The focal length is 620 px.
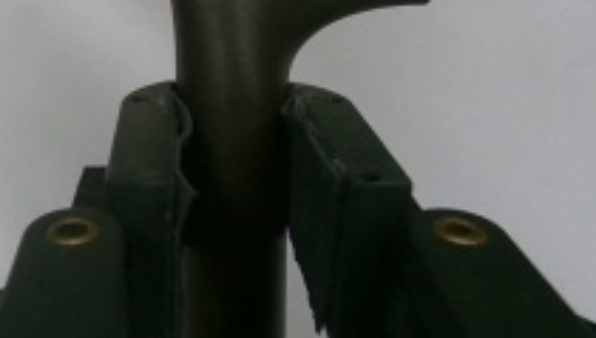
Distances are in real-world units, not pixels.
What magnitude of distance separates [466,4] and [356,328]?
180mm

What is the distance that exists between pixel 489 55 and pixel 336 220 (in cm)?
17.1

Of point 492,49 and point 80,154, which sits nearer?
point 80,154

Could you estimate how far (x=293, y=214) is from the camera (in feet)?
0.280

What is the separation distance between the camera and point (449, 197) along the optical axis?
0.201 meters

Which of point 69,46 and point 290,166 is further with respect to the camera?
point 69,46

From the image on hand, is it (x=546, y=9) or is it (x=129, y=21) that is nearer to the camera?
(x=129, y=21)

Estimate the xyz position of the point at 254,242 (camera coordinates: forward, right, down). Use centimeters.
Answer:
(8.5, -0.6, 1.0)

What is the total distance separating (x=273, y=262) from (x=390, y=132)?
12.3 centimetres

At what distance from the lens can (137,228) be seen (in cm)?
6.7

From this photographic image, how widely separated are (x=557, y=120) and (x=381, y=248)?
0.551 feet

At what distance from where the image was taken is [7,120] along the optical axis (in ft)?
0.572

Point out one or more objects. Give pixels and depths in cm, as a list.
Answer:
- comb [248, 26]: 8.0 cm

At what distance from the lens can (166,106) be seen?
0.081 m

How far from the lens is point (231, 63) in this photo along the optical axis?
80 mm

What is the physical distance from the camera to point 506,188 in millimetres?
207

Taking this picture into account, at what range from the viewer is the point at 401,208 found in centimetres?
7.1

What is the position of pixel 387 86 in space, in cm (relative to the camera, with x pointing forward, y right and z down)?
(21.0, 2.8, -2.7)
